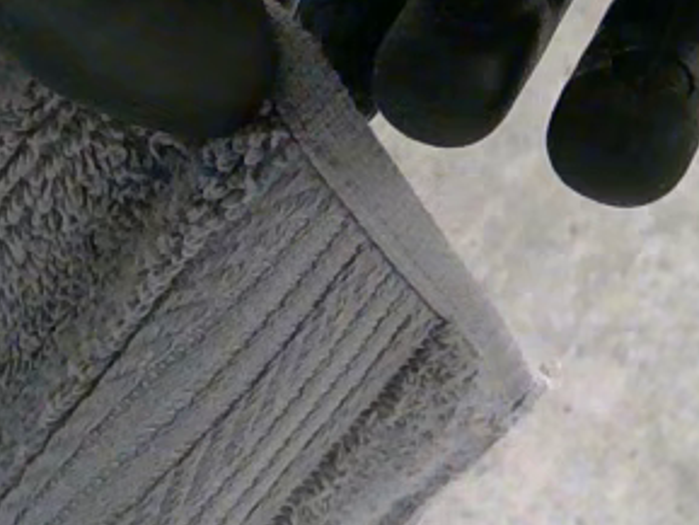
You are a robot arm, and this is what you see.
<question>Is point (663, 405) less than 100 centimetres out from the lens?</question>
<answer>yep</answer>
<question>Distance of point (596, 240) from the lens?</question>
<answer>roughly 67.8 centimetres</answer>
<question>What's the depth of point (688, 187) in this frame?</question>
<answer>roughly 65.5 centimetres</answer>
<question>what is distance between point (620, 376) and point (688, 187)</question>
<answer>roughly 13.8 centimetres</answer>
<question>I need the actual distance from point (581, 332) to point (596, 240), not the on-screen one.</question>
<answer>roughly 6.6 centimetres</answer>
